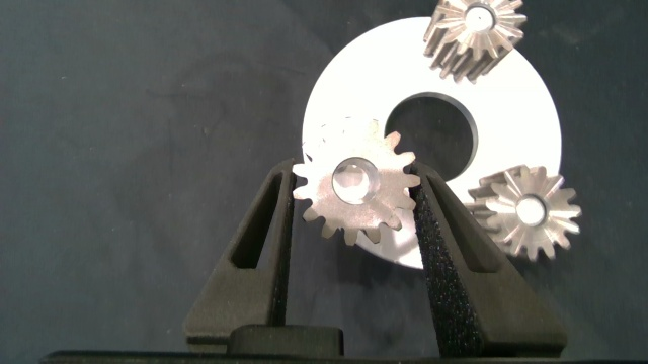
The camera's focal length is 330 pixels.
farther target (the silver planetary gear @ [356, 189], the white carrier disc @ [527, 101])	the white carrier disc
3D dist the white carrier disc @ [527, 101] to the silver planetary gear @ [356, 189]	0.127 meters
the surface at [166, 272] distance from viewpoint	0.183 meters
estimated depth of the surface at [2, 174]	0.191 meters
